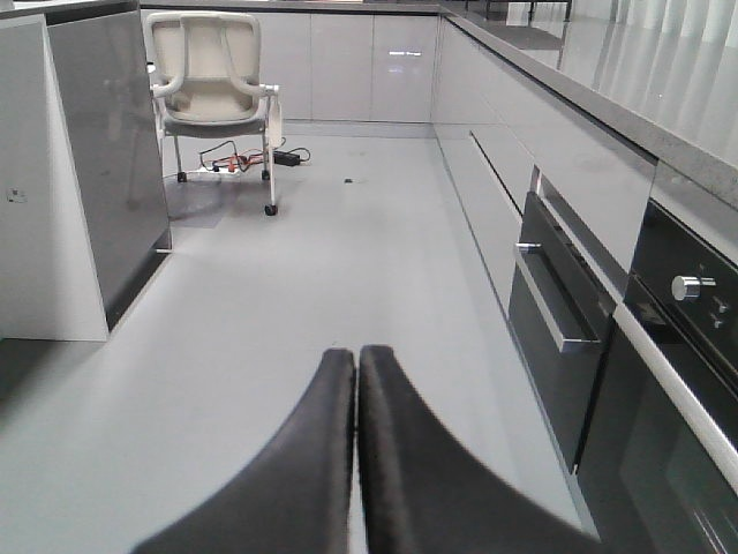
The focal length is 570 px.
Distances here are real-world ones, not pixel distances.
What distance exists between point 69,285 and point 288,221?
3.513 feet

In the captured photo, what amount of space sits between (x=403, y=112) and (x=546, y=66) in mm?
2658

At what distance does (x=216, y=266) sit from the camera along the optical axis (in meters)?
2.123

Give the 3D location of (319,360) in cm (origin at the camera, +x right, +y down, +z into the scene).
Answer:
(-10.2, 31.2, 162.1)

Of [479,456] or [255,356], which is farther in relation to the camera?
[255,356]

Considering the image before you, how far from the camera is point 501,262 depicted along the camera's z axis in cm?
186.6

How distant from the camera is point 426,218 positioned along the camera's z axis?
8.467ft

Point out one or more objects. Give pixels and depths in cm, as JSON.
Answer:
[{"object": "dark grey fridge", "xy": [105, 173], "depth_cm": 166.1}, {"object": "built-in oven", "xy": [680, 346], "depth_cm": 71.5}, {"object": "white chair", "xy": [215, 69], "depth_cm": 232.1}]

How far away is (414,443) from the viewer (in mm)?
81

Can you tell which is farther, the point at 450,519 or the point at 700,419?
the point at 700,419

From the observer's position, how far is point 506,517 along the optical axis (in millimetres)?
63

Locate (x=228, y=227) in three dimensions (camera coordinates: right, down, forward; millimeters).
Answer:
(-542, -98, 2440)

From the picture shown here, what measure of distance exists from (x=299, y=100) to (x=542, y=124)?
273.4 cm

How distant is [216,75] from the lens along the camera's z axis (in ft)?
7.655

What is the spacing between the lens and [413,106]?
3.820 m

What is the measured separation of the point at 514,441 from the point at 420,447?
139.9 centimetres

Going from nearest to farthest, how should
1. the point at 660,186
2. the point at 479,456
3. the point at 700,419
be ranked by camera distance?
1. the point at 700,419
2. the point at 660,186
3. the point at 479,456

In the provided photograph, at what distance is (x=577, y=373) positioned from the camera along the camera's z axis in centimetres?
105.8
